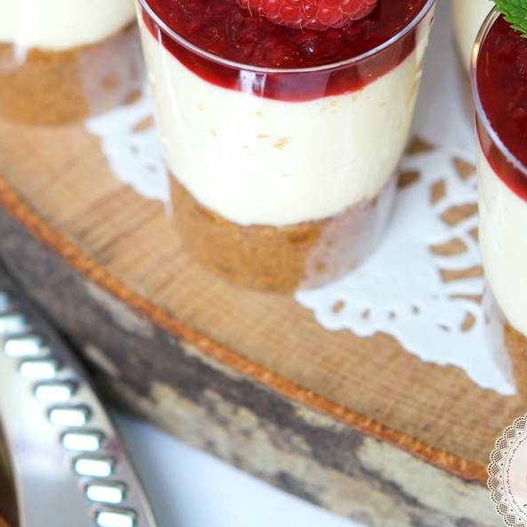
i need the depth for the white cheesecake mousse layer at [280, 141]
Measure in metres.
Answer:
About 0.316 metres.
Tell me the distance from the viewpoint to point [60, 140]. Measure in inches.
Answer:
About 15.3 inches.
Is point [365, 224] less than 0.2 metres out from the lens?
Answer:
No.
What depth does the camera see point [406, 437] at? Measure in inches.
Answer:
About 13.0 inches.
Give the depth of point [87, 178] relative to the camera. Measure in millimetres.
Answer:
About 379 millimetres.
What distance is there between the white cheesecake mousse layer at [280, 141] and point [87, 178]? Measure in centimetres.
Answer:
About 7.6 centimetres.
